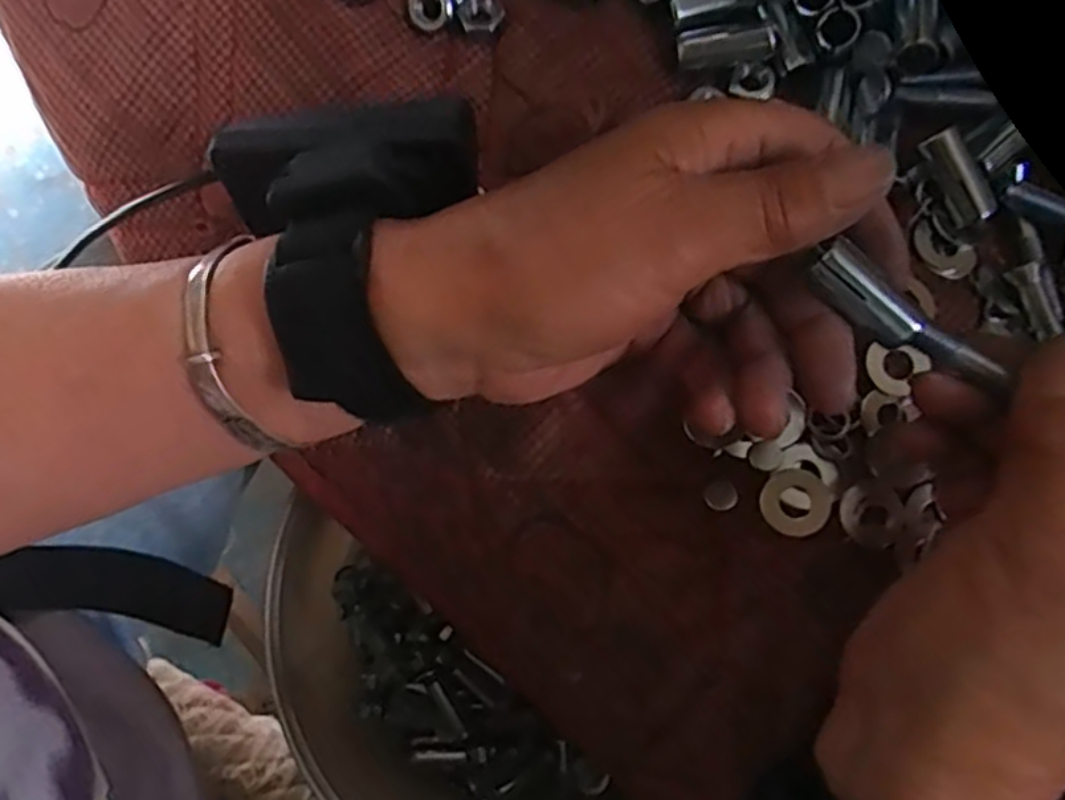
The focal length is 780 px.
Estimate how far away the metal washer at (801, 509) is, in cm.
25.0
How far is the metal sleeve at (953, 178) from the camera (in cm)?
26.7
